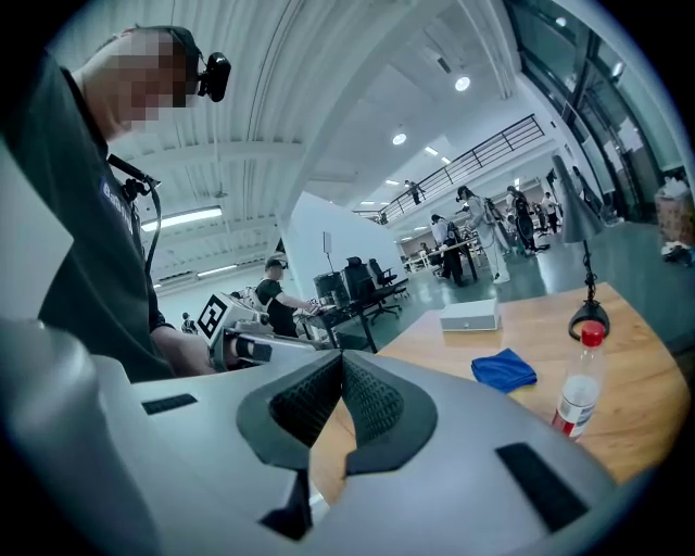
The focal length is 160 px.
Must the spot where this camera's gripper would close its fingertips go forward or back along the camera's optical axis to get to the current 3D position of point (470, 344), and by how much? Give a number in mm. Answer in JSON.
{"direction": "forward", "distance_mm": 385}

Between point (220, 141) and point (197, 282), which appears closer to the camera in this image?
point (220, 141)

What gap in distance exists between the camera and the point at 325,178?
11.434ft

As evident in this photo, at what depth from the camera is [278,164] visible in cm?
195.3

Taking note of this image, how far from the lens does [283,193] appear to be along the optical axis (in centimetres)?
251.9

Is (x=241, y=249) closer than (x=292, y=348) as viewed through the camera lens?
No

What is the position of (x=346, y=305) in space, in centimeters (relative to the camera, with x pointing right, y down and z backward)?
(0.3, 35.4, -182.3)

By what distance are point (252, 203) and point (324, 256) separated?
67.42 inches

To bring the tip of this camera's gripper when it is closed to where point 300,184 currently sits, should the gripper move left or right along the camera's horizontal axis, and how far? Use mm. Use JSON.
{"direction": "left", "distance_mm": 684}

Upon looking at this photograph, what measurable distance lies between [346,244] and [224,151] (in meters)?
2.897

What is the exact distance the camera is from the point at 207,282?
370.2 cm

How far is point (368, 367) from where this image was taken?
8.3 cm

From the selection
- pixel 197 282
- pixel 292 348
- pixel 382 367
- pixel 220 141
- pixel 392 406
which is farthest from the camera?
pixel 197 282

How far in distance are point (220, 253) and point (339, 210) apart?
133.89 inches

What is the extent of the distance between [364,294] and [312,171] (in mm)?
2014

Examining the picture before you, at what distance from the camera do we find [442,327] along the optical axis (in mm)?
673

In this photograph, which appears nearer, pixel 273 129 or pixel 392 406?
pixel 392 406

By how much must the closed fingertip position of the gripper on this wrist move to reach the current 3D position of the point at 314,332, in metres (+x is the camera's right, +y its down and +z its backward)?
(-0.547, 0.953, -2.592)

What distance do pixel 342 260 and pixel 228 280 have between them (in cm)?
323.5

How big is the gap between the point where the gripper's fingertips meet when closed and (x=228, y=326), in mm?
166

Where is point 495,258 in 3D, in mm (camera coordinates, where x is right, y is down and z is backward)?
(2177, -224, -1907)

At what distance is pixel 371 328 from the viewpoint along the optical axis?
93.01 inches

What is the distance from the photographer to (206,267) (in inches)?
142.16

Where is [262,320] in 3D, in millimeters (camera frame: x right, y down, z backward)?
(-134, 74, -239)

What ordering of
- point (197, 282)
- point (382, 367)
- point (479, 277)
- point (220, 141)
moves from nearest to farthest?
point (382, 367), point (220, 141), point (479, 277), point (197, 282)

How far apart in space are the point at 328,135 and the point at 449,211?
4798mm

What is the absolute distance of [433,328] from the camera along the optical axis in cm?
74.1
